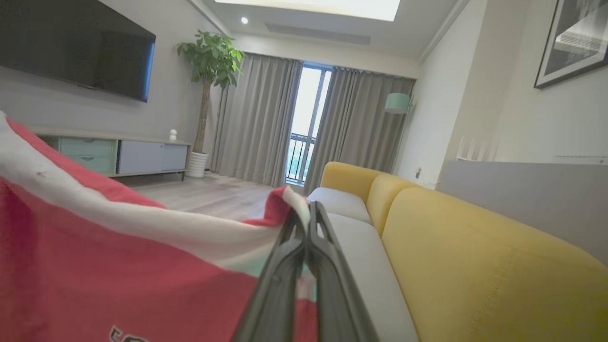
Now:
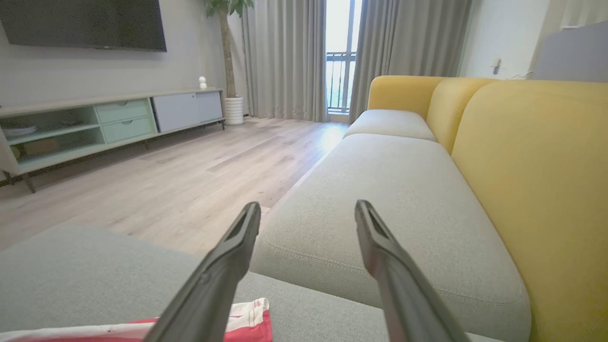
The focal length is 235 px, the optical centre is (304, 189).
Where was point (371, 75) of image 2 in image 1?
[325, 158]
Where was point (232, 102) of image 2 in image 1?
[197, 156]
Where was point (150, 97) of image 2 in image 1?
[118, 139]
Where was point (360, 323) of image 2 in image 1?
out of view
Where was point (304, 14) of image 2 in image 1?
[277, 100]
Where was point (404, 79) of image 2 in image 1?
[351, 168]
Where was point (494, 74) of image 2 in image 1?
[416, 178]
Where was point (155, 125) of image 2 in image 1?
[115, 165]
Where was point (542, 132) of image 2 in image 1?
[432, 232]
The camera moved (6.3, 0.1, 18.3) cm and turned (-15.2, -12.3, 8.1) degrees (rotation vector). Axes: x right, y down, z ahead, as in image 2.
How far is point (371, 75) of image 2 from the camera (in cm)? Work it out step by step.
Same point in image 1: (325, 158)
Lens distortion: small
With the camera's turn undone = (325, 158) rotated by (15.2, 12.3, -8.1) degrees = (372, 81)
Parallax in y = 81 − 75 = 6 px, too small to triangulate
Estimated depth ≈ 309.5 cm
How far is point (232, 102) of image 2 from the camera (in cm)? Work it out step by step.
Same point in image 1: (197, 156)
Lens distortion: small
With the camera's turn undone = (197, 156) rotated by (15.2, 12.3, -8.1) degrees = (241, 106)
Parallax in x = 241 − 232 = 9 px, too small to triangulate
Estimated depth ≈ 307.0 cm
